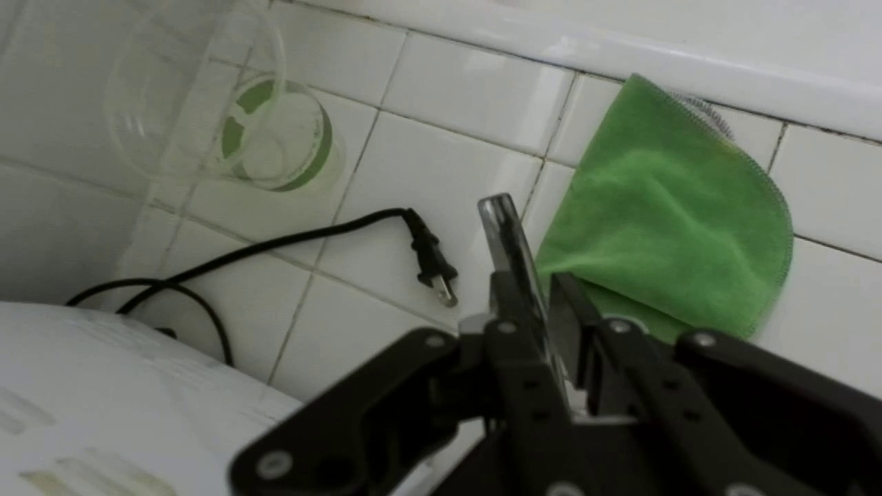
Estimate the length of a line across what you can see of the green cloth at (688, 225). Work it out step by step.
Physical size: about 11.6 cm
Edge pixels: (572, 176), (790, 269)
Apparent size = sqrt((790 - 572)^2 + (269 - 176)^2) = 237 px
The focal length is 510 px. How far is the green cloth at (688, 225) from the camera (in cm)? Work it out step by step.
Distance = focal length * physical size / apparent size = 510 * 11.6 / 237 = 25.0 cm
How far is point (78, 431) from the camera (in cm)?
17.5
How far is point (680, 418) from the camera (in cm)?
8.7
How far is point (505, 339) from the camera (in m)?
0.122
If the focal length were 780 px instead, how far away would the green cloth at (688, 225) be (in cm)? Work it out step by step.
Distance = focal length * physical size / apparent size = 780 * 11.6 / 237 = 38.2 cm
